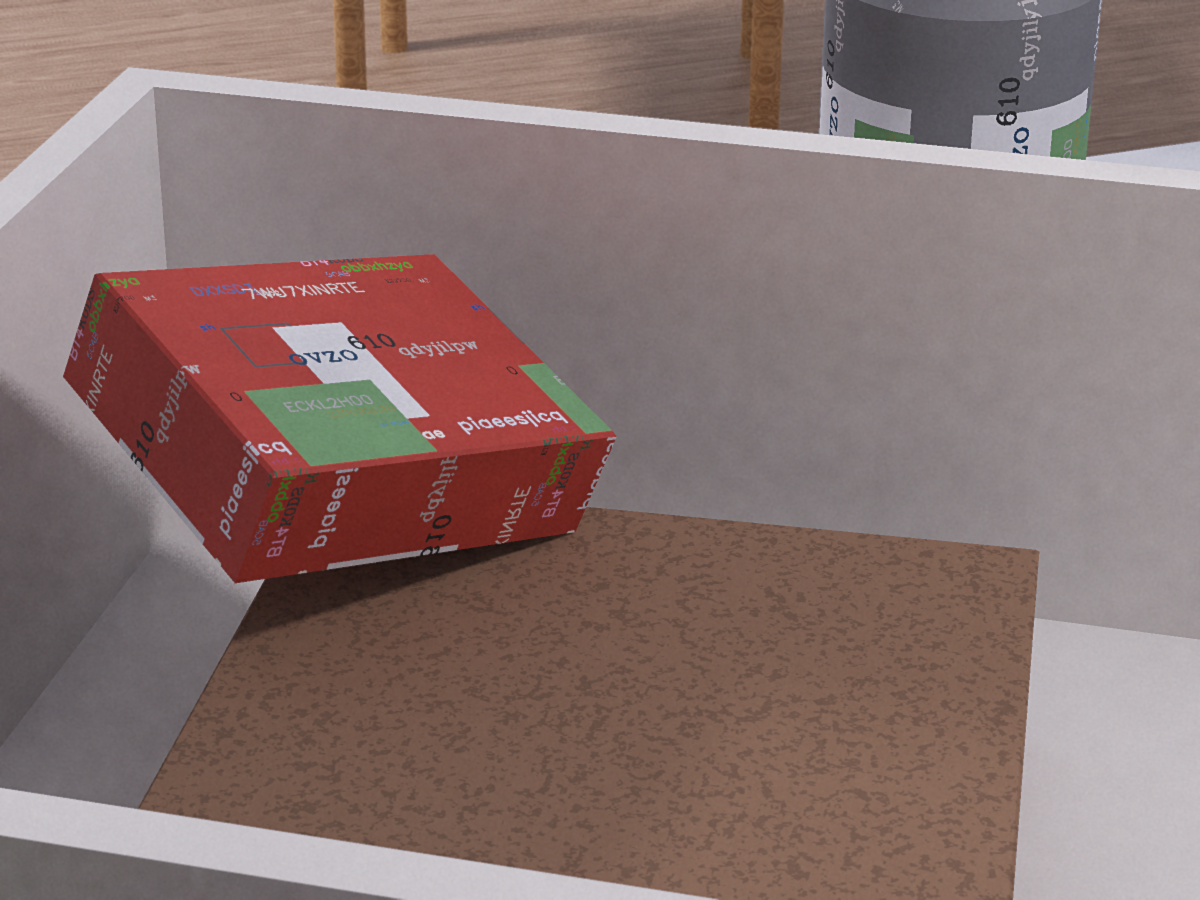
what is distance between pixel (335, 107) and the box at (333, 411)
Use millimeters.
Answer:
121
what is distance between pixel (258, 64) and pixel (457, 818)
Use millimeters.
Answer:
2425
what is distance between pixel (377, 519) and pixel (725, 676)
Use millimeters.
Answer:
78
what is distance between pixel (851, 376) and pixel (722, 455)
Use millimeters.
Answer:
40
